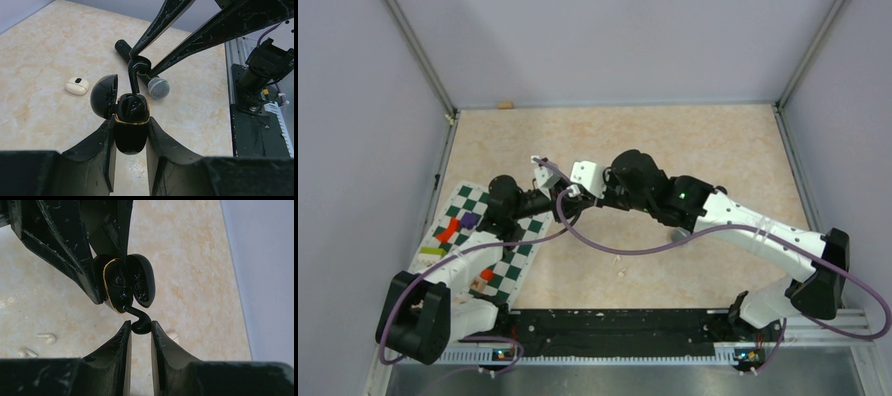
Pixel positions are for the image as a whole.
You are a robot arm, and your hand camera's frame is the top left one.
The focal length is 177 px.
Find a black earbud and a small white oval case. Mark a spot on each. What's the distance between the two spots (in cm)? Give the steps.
Black earbud: pixel (133, 77), depth ~ 13.9 cm
Small white oval case: pixel (77, 86), depth ~ 41.2 cm
Difference in the image plane ~ 12.7 cm
Depth difference = 41.2 - 13.9 = 27.3 cm
Straight-line distance = sqrt(difference in the image plane**2 + depth difference**2) = sqrt(12.7**2 + 27.3**2) = 30.1 cm
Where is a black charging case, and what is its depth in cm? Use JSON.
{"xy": [131, 130], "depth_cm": 10.7}
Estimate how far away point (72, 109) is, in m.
0.396
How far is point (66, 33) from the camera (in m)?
0.586
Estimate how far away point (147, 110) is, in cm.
11.5
